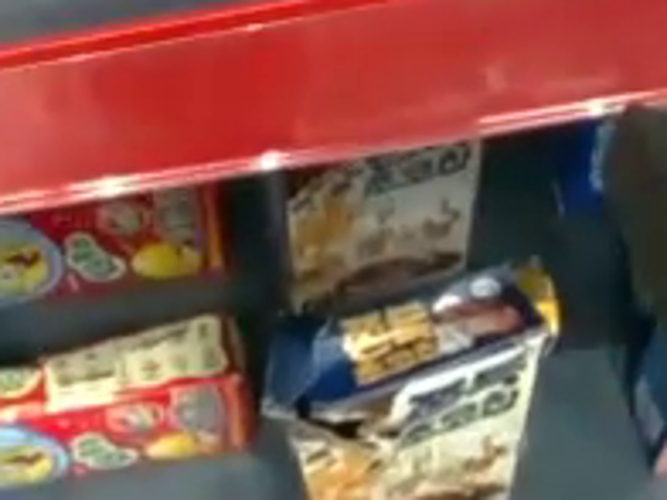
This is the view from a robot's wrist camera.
Input: From the camera, how far is point 597,103, in cm? Roughly is fine. Reply in plain English.
Output: Roughly 27 centimeters from the viewpoint.
Input: Measured from the camera, is point 610,477 farther than point 658,83? Yes or no?
Output: Yes.
Input: Range to point 464,32, in cm? Roughly is fine. Reply in plain English.
Output: Its depth is about 25 centimeters.
Input: When you look at this photo, can you tell me which of the two, point 546,144 or point 117,477, is positioned farther away from the camera that took it? Reply in plain English.
Output: Point 546,144, I'd say.
